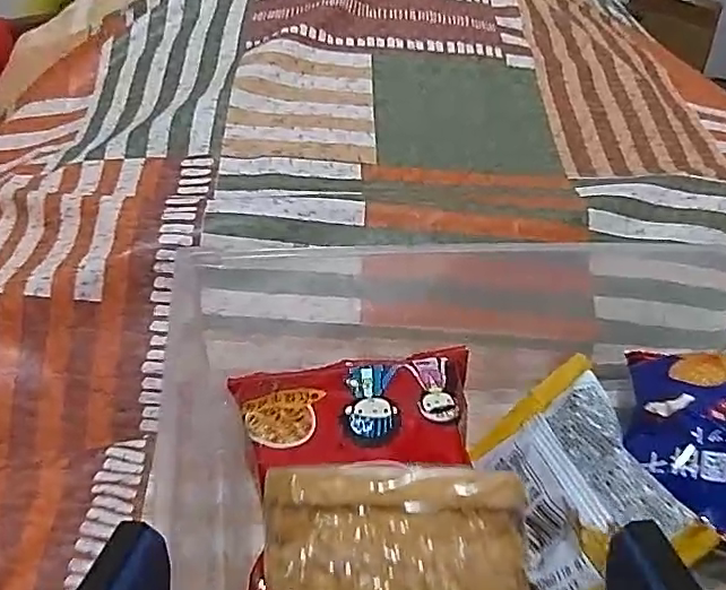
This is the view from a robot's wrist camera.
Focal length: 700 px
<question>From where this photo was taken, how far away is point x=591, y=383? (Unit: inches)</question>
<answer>9.1 inches</answer>
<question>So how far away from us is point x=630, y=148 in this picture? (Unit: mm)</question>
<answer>416 millimeters</answer>
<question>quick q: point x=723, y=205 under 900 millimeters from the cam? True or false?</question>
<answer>true</answer>
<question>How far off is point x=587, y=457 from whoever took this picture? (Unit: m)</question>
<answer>0.211 meters</answer>
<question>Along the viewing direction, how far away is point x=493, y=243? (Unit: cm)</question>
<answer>33.8 centimeters</answer>
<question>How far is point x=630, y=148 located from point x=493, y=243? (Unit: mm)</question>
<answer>149 millimeters</answer>
